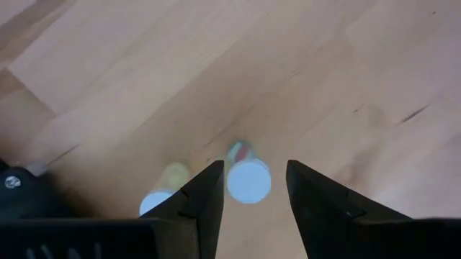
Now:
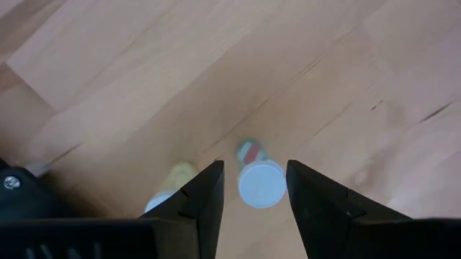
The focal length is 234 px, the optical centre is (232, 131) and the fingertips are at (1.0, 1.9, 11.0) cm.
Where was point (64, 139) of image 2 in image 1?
[62, 140]
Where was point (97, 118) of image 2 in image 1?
[94, 121]
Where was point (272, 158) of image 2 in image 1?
[260, 157]
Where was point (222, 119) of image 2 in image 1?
[213, 121]
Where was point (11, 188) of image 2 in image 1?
[12, 187]
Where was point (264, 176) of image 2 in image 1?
[251, 174]
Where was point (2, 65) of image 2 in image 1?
[3, 70]
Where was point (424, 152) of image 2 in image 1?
[405, 152]
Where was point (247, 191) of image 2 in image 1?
[235, 188]
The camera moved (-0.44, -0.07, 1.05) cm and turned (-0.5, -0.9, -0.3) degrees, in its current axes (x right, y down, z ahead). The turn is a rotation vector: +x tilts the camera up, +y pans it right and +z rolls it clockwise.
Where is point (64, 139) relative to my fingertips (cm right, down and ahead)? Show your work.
In image 1: (62, 140)
Lens distortion: small
Without the rotation = (62, 140) rotated by (0.5, 0.9, 0.3) degrees = (68, 137)
Shift in x = 68 - 64 = 4 px, too small to triangulate
Depth ~ 17.9 cm
Right of the camera = (x - centre x) * depth / focal length = (64 - 232) * 17.9 / 234 = -12.9 cm
Down from the camera = (y - centre y) * depth / focal length = (139 - 131) * 17.9 / 234 = 0.6 cm
From the fingertips = (right, down, depth) - fingertips = (-12.9, 0.6, 17.9) - (1.0, 1.9, 11.0) = (-13.9, -1.3, 6.9) cm
Between the fingers? no
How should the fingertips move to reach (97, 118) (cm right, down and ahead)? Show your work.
In image 1: (94, 121)
Lens distortion: small
Without the rotation = (94, 121) rotated by (0.5, 0.9, 0.3) degrees = (99, 118)
Shift in x = 99 - 97 = 2 px, too small to triangulate
Depth ~ 17.6 cm
Right of the camera = (x - centre x) * depth / focal length = (97 - 232) * 17.6 / 234 = -10.2 cm
Down from the camera = (y - centre y) * depth / focal length = (118 - 131) * 17.6 / 234 = -1.0 cm
From the fingertips = (right, down, depth) - fingertips = (-10.2, -1.0, 17.6) - (1.0, 1.9, 11.0) = (-11.2, -2.9, 6.6) cm
Between the fingers? no
